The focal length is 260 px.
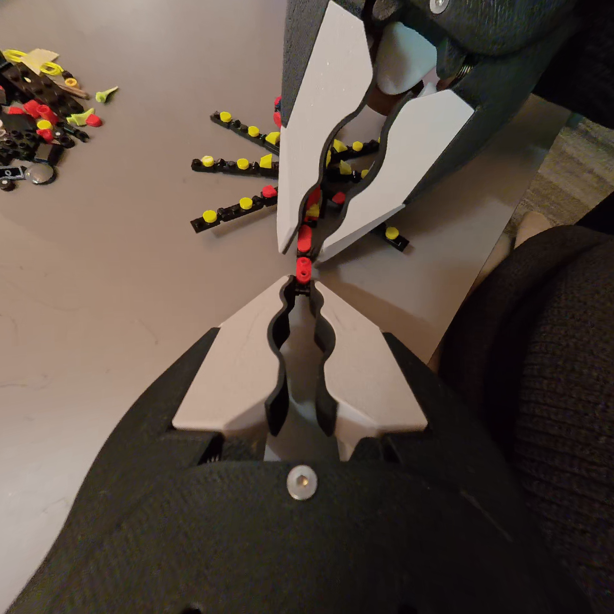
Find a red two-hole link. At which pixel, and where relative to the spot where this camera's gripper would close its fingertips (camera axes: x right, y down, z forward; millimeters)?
[303,267], offset (-2, -7, -15)

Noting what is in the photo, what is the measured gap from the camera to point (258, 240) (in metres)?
0.176

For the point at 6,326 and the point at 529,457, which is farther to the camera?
the point at 6,326

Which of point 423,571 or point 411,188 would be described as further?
point 411,188

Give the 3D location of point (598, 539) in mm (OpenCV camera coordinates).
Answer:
(105, 84, 93)

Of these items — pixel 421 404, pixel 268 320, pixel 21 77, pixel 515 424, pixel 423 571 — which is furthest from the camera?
pixel 21 77

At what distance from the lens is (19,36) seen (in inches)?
7.82

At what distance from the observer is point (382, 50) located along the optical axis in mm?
113

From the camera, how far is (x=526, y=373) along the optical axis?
134 mm

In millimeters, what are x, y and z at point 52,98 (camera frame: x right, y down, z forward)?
(-172, -141, 174)

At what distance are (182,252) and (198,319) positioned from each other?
0.154 feet

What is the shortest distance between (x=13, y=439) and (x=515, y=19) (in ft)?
0.874

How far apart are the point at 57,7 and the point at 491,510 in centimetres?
40.8

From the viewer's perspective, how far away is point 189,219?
174mm

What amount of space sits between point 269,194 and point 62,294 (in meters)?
0.135

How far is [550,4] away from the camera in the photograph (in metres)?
0.079

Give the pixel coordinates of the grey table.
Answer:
(133, 299)

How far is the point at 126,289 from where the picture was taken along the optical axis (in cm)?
15.5

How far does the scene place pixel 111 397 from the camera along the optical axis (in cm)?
13.8
